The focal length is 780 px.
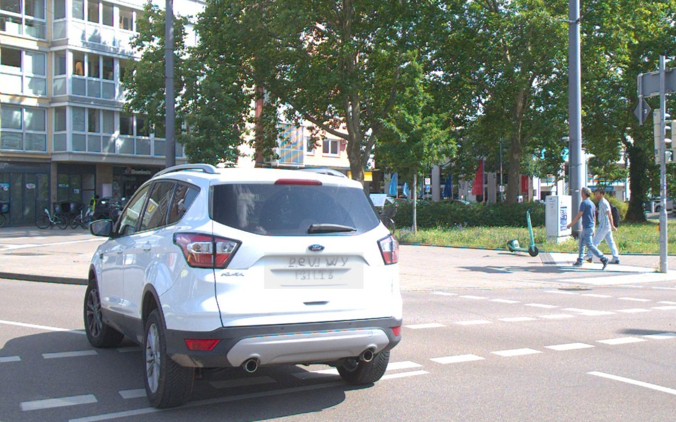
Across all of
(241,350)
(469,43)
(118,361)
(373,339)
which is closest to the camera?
(241,350)

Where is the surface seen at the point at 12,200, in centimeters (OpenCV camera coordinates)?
(-1533, -47, 3780)

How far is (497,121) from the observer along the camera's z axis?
1565 inches

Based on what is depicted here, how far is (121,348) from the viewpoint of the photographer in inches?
305

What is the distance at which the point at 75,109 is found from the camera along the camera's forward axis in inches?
1588

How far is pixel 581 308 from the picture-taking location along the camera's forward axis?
423 inches

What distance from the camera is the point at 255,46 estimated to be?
3894 centimetres

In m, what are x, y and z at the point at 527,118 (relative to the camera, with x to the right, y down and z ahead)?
(10.26, -4.76, 41.62)

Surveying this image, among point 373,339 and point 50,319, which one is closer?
point 373,339

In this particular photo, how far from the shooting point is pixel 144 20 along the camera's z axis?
37.8m

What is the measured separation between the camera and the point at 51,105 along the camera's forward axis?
1589 inches

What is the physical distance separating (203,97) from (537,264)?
20787mm

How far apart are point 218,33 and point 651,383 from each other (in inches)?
1243

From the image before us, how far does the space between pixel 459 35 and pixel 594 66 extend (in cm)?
695

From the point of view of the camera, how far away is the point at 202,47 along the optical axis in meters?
38.6

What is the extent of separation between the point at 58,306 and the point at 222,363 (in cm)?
715

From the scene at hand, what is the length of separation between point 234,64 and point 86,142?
914 centimetres

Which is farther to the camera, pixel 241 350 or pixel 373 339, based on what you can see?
pixel 373 339

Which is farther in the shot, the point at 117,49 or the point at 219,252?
the point at 117,49

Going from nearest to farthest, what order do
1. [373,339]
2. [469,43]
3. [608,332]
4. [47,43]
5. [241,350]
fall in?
[241,350] < [373,339] < [608,332] < [469,43] < [47,43]

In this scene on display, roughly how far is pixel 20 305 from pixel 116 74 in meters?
32.7

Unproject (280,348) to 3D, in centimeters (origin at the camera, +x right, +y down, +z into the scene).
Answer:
(-35, 81, 486)

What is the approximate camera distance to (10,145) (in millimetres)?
38956
